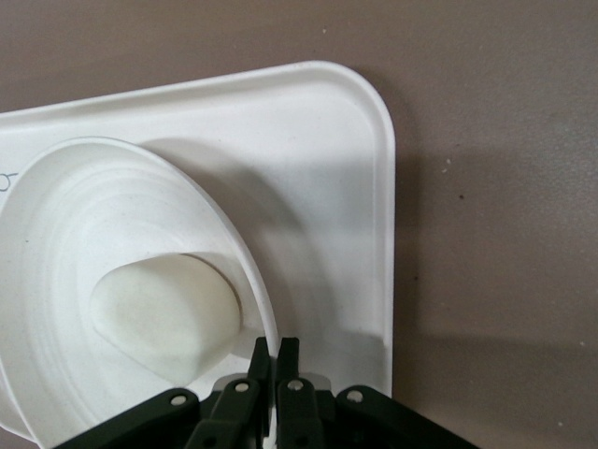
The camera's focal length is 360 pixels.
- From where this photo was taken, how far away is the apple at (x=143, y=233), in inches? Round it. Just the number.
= Can't see any apple
- Taking 3 in as the threshold, is the point at (x=327, y=163) beyond it from the camera? Write 1 for yes and 0 for no.
= 1
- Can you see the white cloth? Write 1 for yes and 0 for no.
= 0
- How far is the point at (x=203, y=359) to the point at (x=448, y=310), in inches? Round it. Just the number.
= 4
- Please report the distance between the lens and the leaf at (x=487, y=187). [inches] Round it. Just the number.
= Not in frame
- Measure the point at (x=320, y=431) to the bun at (x=164, y=313), straight line. [inches] Round it. Just the number.
= 3
